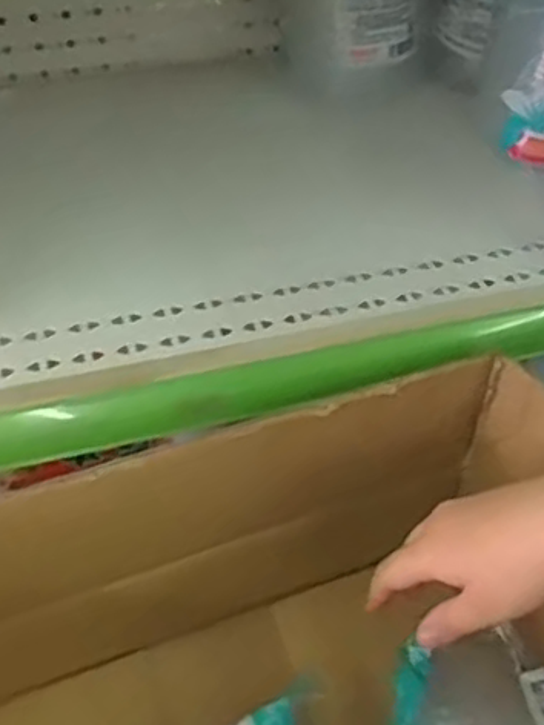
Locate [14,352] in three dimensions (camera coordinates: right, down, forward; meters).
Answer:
(-0.147, -0.007, 0.507)

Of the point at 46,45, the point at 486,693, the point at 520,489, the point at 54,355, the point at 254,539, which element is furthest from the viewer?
the point at 46,45

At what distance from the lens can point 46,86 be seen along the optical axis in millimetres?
721

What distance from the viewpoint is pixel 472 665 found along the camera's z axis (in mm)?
572

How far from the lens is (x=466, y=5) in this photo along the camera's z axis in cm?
64.8

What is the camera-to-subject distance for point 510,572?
0.416 meters

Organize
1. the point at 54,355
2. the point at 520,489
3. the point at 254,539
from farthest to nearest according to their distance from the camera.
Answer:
the point at 254,539 → the point at 54,355 → the point at 520,489

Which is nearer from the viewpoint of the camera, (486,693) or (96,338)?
(96,338)

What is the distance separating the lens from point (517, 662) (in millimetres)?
574

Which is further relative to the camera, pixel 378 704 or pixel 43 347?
pixel 378 704

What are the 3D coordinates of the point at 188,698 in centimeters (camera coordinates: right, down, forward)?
(-6.0, 24.2, 66.4)

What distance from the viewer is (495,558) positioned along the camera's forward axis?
41.9cm

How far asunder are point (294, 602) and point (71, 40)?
48.8 centimetres

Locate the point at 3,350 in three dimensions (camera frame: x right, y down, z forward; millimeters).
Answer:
(-153, -8, 508)

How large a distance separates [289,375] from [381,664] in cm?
29.4

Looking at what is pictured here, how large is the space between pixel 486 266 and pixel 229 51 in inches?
12.11

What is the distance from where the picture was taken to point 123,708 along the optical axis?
66.0 cm

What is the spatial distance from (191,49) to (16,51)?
14.1cm

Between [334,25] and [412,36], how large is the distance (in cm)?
6.7

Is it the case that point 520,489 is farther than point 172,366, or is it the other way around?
point 172,366

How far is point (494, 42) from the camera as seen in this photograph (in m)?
0.616

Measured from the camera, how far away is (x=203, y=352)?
0.512 meters

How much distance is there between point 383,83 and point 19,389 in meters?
0.370
